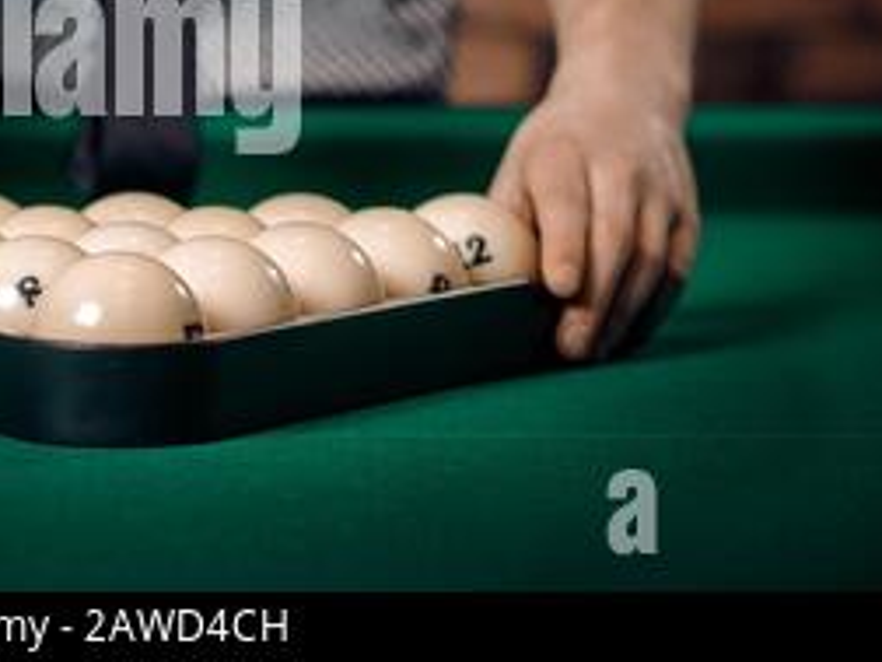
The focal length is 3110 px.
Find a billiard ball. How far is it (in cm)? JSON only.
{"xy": [117, 302], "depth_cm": 129.1}
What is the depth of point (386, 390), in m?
1.358
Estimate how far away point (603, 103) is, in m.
1.560
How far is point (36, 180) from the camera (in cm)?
189.4
